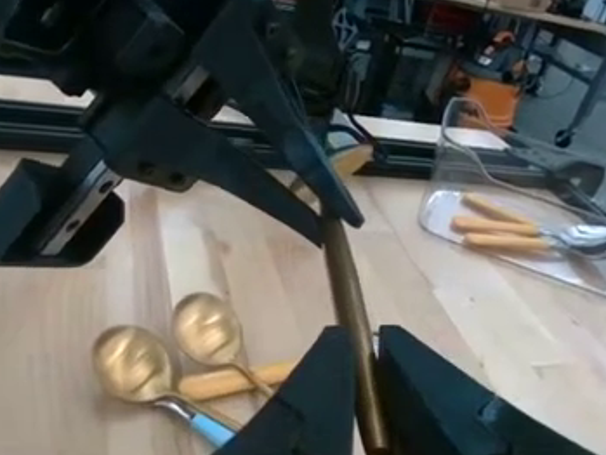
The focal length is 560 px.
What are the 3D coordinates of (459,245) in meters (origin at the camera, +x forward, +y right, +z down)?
(0.590, 0.165, 0.020)

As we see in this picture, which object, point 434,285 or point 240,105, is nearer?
point 240,105

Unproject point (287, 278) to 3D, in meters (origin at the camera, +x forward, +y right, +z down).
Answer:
(0.478, -0.013, 0.044)

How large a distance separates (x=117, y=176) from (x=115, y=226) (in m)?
0.04

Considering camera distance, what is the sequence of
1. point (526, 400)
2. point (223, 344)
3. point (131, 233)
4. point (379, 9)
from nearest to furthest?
1. point (223, 344)
2. point (526, 400)
3. point (131, 233)
4. point (379, 9)

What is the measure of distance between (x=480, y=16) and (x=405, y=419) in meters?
3.65

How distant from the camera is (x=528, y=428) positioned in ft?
0.21

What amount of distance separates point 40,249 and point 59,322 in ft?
0.64

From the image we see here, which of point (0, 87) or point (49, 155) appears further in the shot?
point (0, 87)

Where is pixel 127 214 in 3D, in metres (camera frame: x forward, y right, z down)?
(0.506, -0.157, -0.011)

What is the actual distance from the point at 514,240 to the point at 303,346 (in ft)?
1.00

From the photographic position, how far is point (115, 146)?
0.612 feet

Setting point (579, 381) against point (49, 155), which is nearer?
point (579, 381)

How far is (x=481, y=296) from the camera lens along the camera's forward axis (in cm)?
52.0

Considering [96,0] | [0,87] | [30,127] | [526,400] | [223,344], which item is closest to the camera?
[96,0]

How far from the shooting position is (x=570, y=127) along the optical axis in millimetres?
3818

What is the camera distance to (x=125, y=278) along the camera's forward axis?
433 millimetres

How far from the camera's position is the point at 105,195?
0.701ft

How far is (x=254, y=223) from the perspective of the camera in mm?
541

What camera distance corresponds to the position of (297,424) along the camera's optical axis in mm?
65

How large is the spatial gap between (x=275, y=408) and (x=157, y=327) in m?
0.34

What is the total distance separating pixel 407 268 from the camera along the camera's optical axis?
1.748 feet

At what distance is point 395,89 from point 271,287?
3.15m
